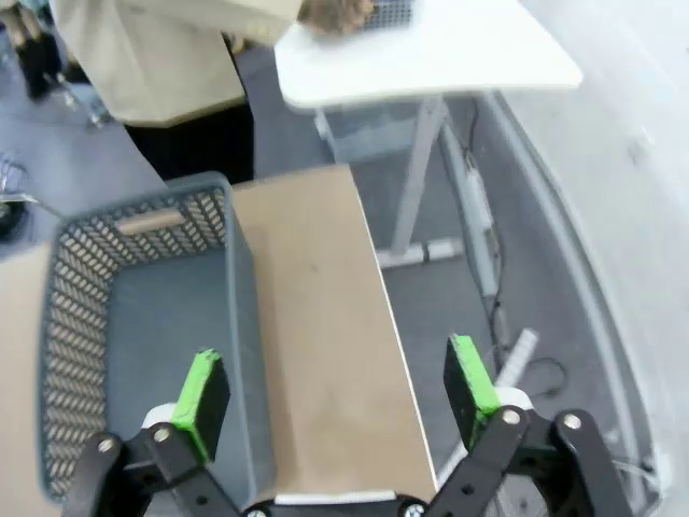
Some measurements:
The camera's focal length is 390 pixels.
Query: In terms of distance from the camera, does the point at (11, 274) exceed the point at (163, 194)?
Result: Yes.
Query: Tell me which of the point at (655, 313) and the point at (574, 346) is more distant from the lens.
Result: The point at (574, 346).
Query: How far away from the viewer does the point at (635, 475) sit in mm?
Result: 1015 millimetres.
